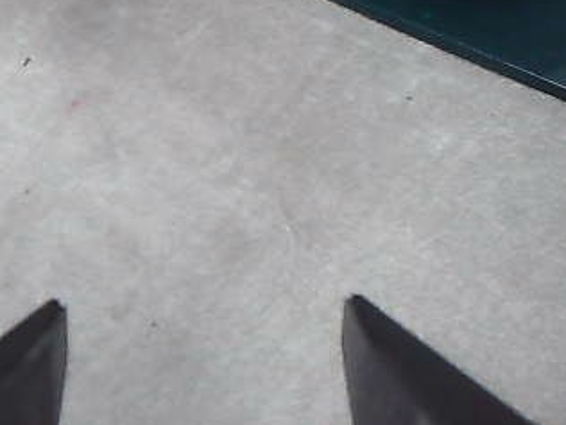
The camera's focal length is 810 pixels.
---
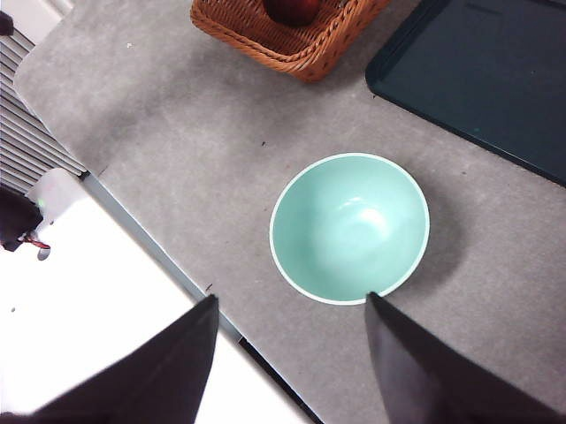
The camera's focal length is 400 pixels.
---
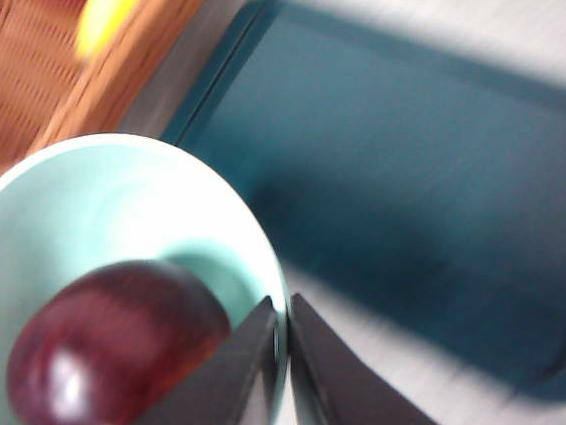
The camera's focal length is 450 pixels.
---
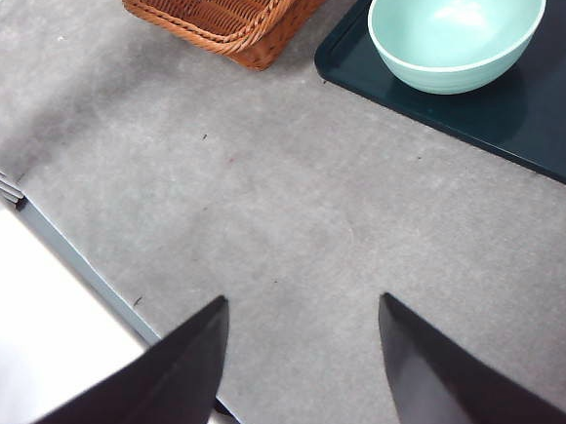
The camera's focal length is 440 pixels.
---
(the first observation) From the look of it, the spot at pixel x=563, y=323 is 30.2 cm from the camera.
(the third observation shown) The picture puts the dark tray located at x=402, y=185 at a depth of 25.3 cm.
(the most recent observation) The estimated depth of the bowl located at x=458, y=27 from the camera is 35.6 cm.
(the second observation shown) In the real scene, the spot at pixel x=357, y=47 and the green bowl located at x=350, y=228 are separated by 20.6 cm, point to point.
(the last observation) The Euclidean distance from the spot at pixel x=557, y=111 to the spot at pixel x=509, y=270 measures 12.4 cm.
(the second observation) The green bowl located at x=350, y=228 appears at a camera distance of 35.3 cm.
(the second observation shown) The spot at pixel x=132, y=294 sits 40.6 cm from the camera.
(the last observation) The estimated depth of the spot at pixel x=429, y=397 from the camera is 8.5 cm.
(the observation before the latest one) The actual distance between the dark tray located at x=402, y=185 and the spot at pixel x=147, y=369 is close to 17.6 cm.
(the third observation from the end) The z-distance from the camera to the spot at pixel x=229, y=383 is 33.7 cm.
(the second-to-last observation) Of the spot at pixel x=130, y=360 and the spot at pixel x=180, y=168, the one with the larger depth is the spot at pixel x=180, y=168.
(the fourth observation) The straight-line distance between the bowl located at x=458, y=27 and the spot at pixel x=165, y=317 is 33.2 cm.
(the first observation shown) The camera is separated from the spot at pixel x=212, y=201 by 34.9 cm.
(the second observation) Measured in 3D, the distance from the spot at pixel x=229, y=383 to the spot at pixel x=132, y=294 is 14.2 cm.
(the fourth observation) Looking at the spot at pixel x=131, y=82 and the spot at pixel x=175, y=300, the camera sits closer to the spot at pixel x=175, y=300.
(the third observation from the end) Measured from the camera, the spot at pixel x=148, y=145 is 48.0 cm away.
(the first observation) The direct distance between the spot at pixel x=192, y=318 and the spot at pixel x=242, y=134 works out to 8.5 cm.
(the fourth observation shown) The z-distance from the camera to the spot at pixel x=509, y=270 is 27.7 cm.
